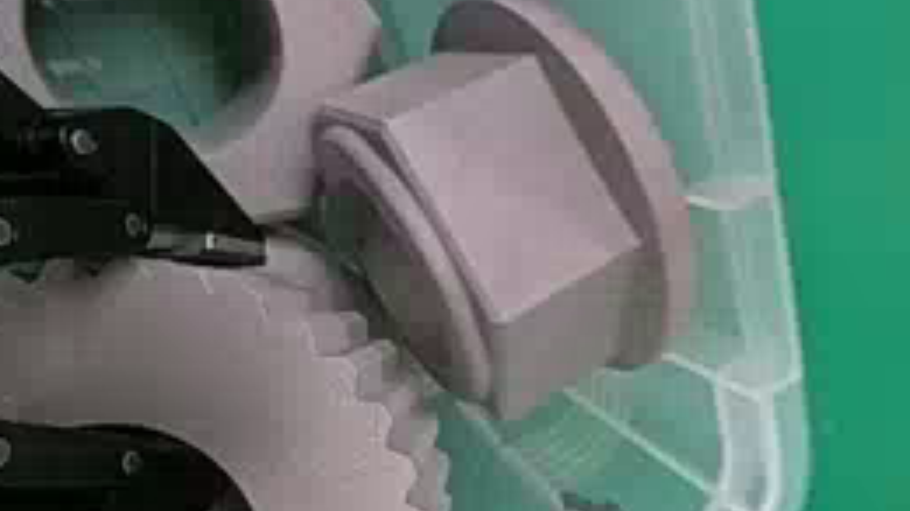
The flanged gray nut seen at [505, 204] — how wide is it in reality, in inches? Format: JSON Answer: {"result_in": 2.7}
